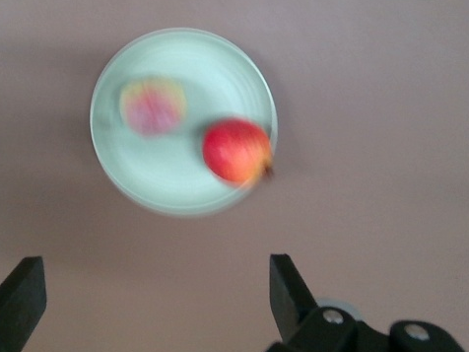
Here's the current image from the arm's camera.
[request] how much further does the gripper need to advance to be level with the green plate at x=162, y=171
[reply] 32.9 centimeters
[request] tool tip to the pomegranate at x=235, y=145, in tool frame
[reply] right: 7.2 centimeters, then up: 0.4 centimeters, then forward: 26.2 centimeters
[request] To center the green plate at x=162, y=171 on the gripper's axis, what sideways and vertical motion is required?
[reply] left: 1.3 centimeters, then down: 4.1 centimeters
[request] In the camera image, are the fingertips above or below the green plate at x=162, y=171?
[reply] below
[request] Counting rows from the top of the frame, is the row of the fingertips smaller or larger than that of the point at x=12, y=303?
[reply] smaller
